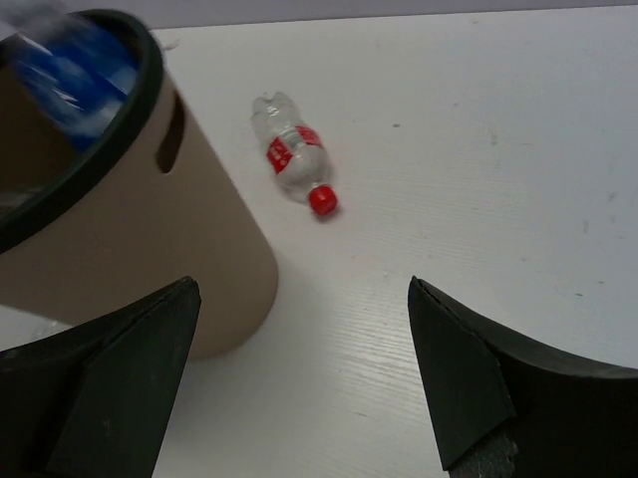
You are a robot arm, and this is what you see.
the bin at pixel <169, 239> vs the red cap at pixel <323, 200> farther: the red cap
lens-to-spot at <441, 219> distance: 0.396 meters
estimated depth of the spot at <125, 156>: 0.193 meters
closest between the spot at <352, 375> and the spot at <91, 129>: the spot at <91, 129>
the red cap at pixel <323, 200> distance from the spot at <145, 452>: 0.327 meters
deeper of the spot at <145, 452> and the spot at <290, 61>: the spot at <290, 61>
